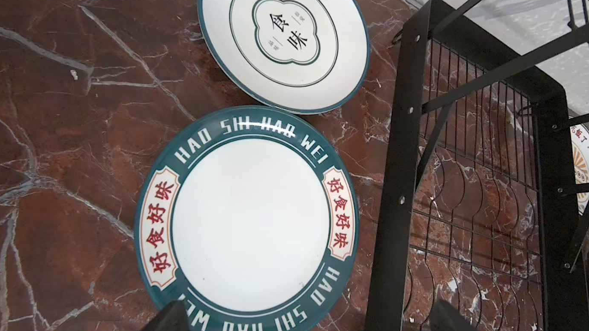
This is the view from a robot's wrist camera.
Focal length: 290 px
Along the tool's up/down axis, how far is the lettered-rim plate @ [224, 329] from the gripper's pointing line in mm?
Looks like 134 millimetres down.
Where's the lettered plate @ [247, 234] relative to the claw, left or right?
Left!
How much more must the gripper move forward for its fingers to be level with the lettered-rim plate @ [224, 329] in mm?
That'd be 85 millimetres.
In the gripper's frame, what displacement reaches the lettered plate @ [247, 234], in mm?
Go 60 millimetres left, 94 millimetres down and 144 millimetres forward.
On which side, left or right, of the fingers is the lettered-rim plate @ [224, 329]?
Looks like left.
